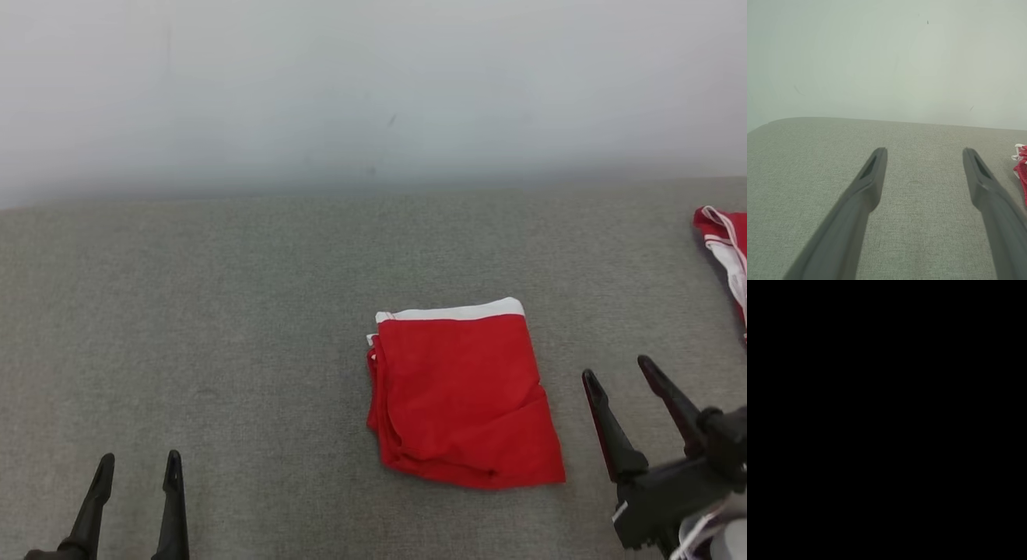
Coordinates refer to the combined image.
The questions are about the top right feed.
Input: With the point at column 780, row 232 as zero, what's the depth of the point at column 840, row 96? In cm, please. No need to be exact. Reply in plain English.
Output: 42 centimeters farther.
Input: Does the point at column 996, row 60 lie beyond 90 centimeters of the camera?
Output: nope
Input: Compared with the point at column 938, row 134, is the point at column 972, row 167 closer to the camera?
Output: yep
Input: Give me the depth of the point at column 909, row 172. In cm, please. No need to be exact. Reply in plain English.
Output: 29 centimeters, roughly.
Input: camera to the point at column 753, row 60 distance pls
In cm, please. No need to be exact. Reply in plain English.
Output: Around 61 centimeters.
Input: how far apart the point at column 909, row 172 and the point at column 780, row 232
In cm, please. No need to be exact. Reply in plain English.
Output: It comes to 17 centimeters.
